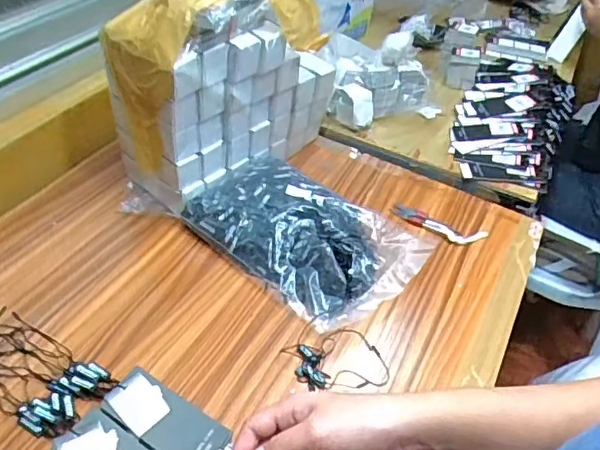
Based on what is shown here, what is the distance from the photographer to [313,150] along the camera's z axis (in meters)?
0.811

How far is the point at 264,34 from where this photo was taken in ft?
2.035

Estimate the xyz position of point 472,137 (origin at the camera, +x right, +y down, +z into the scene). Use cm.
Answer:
(28.4, -14.5, 87.7)

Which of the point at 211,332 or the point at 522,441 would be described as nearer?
the point at 522,441

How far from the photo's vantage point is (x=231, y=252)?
645 mm

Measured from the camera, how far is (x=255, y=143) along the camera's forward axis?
0.739 m

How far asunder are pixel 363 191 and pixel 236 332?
331 mm

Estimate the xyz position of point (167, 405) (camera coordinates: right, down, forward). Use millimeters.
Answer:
(-121, 165, 487)

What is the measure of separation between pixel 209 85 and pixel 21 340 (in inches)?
13.37

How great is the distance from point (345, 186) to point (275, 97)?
0.189 metres

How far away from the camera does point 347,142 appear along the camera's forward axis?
0.870 meters

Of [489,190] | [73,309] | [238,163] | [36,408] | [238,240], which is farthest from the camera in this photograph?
[489,190]

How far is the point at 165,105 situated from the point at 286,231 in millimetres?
200

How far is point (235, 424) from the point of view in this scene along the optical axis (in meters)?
0.500

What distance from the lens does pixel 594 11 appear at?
1033 mm

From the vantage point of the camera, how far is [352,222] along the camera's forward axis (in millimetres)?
668

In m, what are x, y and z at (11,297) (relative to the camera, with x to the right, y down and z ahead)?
(-0.317, 0.079, 0.586)

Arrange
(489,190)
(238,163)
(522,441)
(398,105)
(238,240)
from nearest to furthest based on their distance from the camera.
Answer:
(522,441), (238,240), (238,163), (489,190), (398,105)

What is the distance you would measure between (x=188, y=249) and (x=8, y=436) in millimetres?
280

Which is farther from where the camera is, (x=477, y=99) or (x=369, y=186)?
(x=477, y=99)

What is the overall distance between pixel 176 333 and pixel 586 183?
103.7 centimetres

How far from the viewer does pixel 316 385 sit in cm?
54.7

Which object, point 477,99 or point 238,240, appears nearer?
point 238,240
